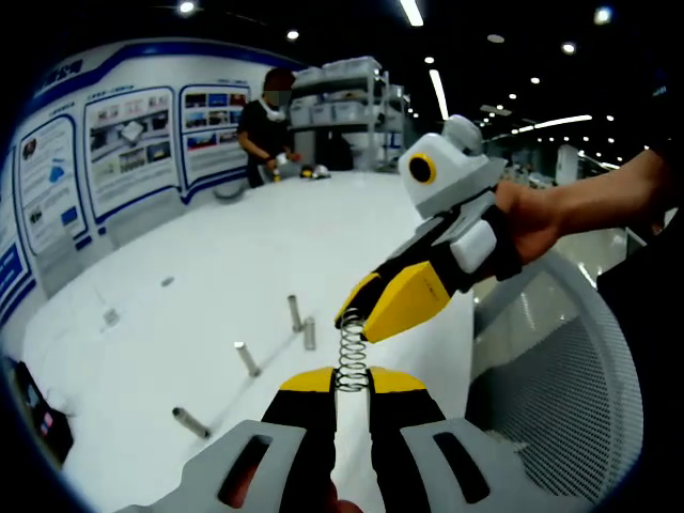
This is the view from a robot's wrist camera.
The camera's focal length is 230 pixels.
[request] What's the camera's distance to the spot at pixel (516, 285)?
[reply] Approx. 25.8 centimeters.
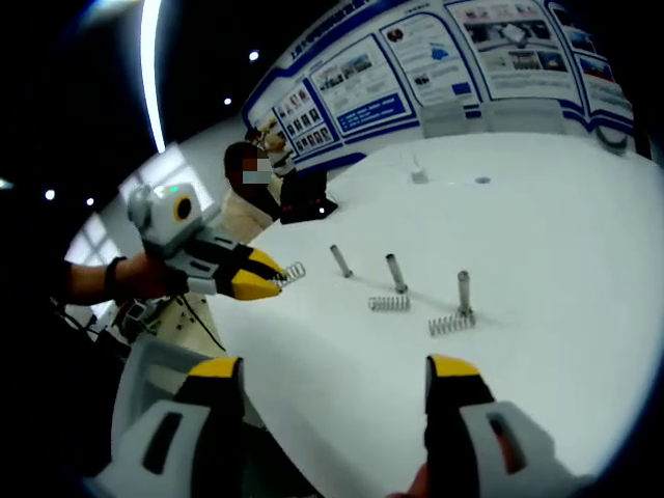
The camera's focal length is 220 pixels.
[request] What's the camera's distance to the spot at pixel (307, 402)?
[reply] Approx. 20.1 centimeters.
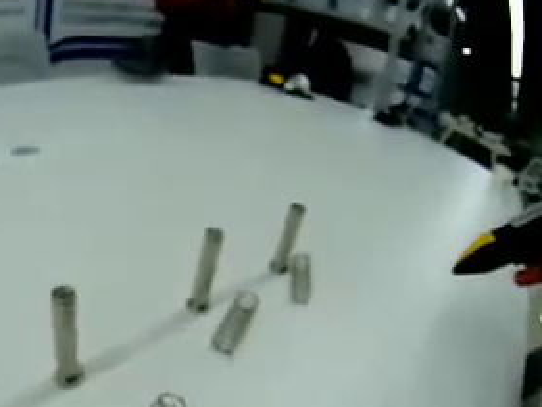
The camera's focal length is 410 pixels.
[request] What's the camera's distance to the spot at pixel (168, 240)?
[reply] Approx. 33.0 centimeters.
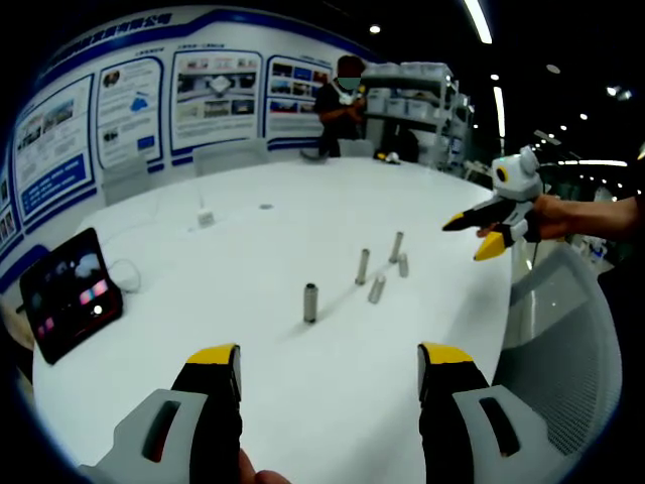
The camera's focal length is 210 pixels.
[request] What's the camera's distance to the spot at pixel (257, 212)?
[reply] Approx. 51.4 centimeters.
